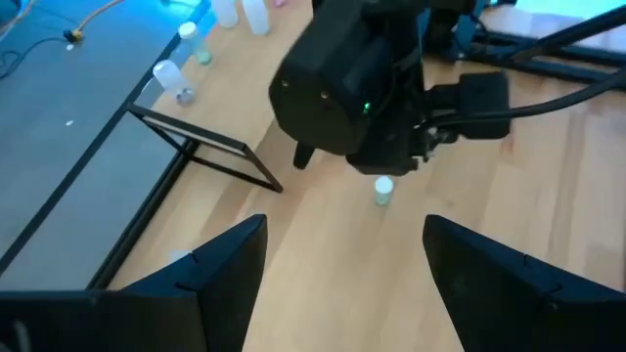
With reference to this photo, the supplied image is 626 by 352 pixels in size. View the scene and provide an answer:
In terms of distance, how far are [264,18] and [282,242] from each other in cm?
35.9

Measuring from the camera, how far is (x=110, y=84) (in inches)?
77.17

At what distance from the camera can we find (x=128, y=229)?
548 millimetres

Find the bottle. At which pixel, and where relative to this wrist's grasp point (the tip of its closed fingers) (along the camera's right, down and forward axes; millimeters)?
[384,189], offset (91, -4, 356)

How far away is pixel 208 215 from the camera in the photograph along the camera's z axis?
55.5 centimetres

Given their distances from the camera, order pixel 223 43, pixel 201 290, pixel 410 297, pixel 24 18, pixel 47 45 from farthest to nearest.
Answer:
pixel 24 18
pixel 47 45
pixel 223 43
pixel 410 297
pixel 201 290

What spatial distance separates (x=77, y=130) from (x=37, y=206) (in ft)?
1.561

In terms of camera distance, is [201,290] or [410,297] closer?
[201,290]

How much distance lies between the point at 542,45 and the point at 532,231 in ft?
1.052

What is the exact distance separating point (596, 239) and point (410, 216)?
0.264m

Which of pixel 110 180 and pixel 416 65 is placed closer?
pixel 416 65

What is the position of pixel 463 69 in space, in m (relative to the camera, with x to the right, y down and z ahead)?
(0.288, -0.213, 0.615)

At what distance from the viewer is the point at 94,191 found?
1634 mm

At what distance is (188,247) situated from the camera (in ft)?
1.754

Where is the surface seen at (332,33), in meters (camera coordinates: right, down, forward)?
(0.008, -0.076, 0.165)

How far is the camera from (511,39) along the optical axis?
602mm

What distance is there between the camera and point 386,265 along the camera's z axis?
47.9 centimetres

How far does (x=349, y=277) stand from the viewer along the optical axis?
18.87 inches
